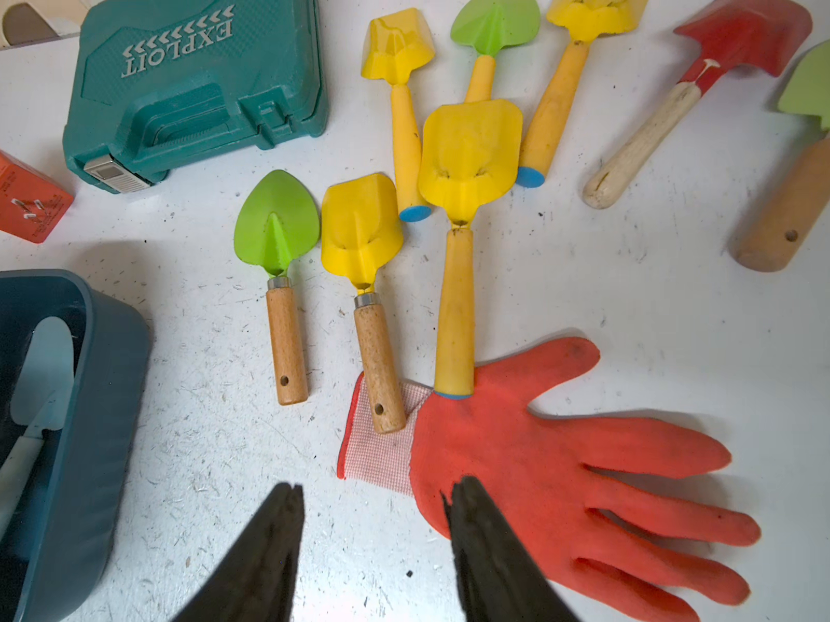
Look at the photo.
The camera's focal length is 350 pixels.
Input: If the robot was trying to centre the red glove, did its aim overshoot to the left?
Output: Yes.
Input: If the photo is trimmed a little at a time from the top, which of the shovel or the red glove gets cut off first?
Output: The shovel.
Input: If the shovel were shoved sideways into the red glove, which side of the shovel would take the hit, left or right, as the camera sees it?
Output: Right.
Input: What sign is the shovel's horizontal offset from centre if rightward counts as positive, positive or negative?
Output: Negative.
